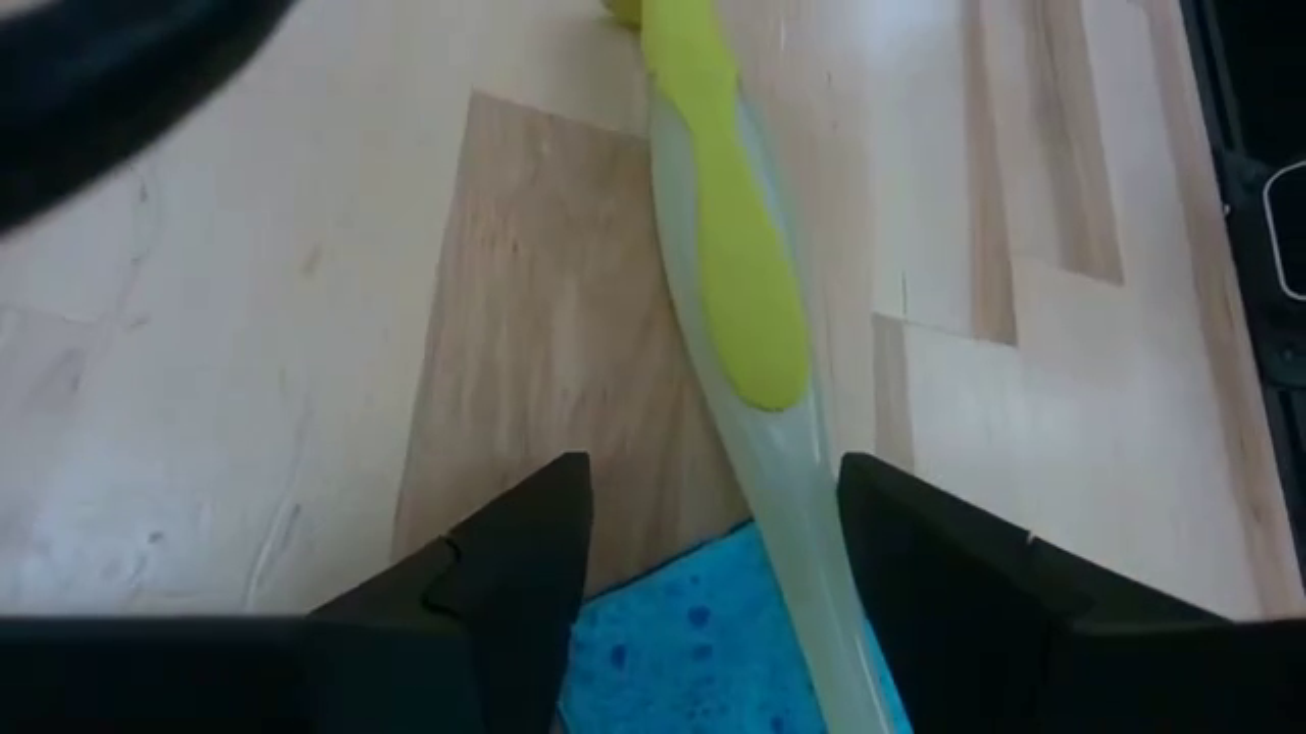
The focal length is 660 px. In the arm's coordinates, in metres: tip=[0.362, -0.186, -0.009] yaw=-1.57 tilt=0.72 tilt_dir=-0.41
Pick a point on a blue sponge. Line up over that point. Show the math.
Blue sponge: pixel (694, 643)
Where the gripper would land: (718, 488)
Offset right in the image ~ -0.006 m
Offset up in the image ~ -0.023 m
Image right, in the arm's axes = (cos(yaw), sin(yaw)) = (cos(-1.57), sin(-1.57)) = (0.001, -1.000)
Image up, in the arm's axes = (-sin(yaw), cos(yaw)) = (1.000, 0.001)
Move = offset right * image right + offset up * image up = -0.006 * (0.001, -1.000) + (-0.023) * (1.000, 0.001) = (-0.023, 0.006) m
Target = tip + move = (0.362, -0.186) + (-0.023, 0.006) = (0.339, -0.180) m
Distance to move = sqrt((-0.023)**2 + 0.006**2) = 0.024 m
Already lined up (within 0.02 m)? 0.024 >= 0.02, so no
